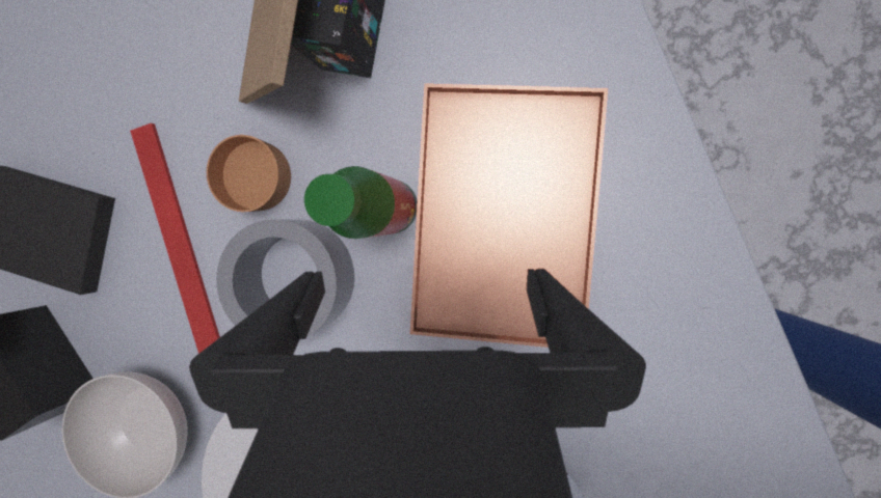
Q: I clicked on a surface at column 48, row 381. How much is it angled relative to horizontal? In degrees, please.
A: 90
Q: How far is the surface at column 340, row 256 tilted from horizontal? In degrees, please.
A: 90
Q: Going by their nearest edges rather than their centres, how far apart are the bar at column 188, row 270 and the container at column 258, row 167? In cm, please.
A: 5.2
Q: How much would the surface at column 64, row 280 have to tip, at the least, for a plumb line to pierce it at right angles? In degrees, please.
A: 0
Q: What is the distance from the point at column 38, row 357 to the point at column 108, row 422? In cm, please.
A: 8.8
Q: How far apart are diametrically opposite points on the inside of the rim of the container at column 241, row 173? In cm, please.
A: 6.3
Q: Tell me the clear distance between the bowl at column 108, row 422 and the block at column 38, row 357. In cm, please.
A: 0.5
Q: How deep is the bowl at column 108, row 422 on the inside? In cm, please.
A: 3.7
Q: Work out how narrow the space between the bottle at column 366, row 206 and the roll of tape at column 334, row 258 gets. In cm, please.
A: 3.1
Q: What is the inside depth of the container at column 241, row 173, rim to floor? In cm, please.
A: 2.1
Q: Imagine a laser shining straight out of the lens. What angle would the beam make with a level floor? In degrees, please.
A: 82
